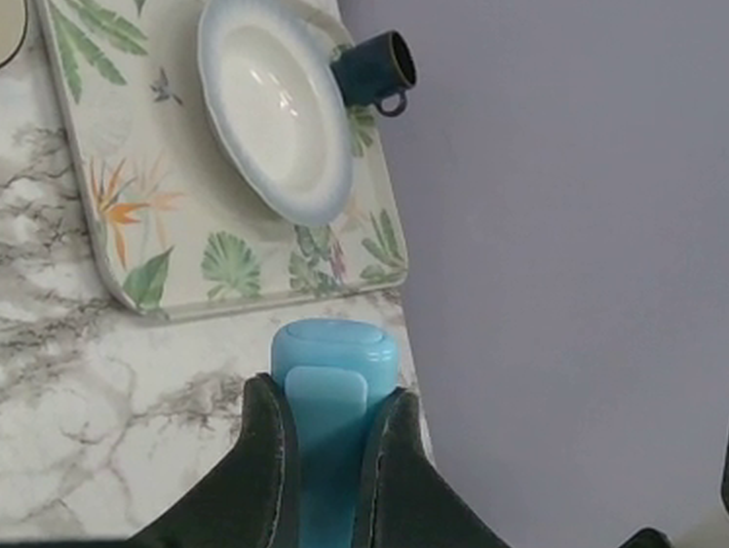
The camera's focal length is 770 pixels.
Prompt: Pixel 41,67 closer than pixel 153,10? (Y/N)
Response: Y

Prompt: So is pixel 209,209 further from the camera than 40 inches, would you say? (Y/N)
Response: N

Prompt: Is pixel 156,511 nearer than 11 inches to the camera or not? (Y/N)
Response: N

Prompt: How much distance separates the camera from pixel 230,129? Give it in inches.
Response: ~23.2 inches

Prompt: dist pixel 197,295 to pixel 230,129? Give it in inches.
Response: ~5.1 inches

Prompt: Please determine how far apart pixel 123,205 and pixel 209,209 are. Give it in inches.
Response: ~3.5 inches

